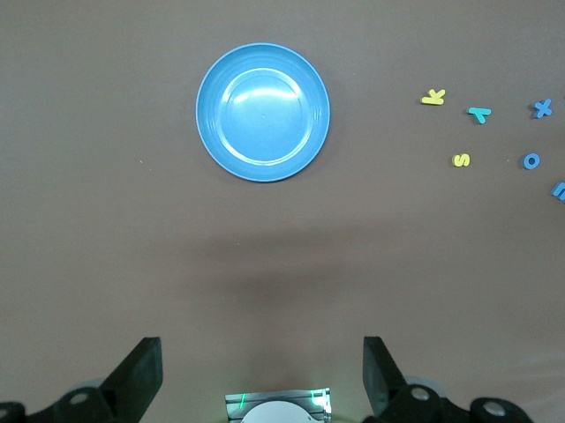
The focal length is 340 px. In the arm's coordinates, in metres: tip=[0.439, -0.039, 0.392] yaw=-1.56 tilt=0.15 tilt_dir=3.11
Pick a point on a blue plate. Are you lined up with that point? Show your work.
Blue plate: at (261, 100)
Spot straight below the gripper: (279, 195)
Error right in the picture ~ -0.023 m
Error up in the picture ~ 0.144 m
Picture right, in the arm's axes = (cos(yaw), sin(yaw)) = (cos(-1.56), sin(-1.56)) = (0.011, -1.000)
Picture up, in the arm's axes = (-sin(yaw), cos(yaw)) = (1.000, 0.011)
Move = error right * picture right + error up * picture up = -0.023 * (0.011, -1.000) + 0.144 * (1.000, 0.011) = (0.144, 0.025) m
Target = tip + move = (0.439, -0.039) + (0.144, 0.025) = (0.583, -0.014) m
Length of the move = sqrt(0.144**2 + 0.025**2) = 0.146 m
Lined up (within 0.02 m)? 0.146 >= 0.02, so no
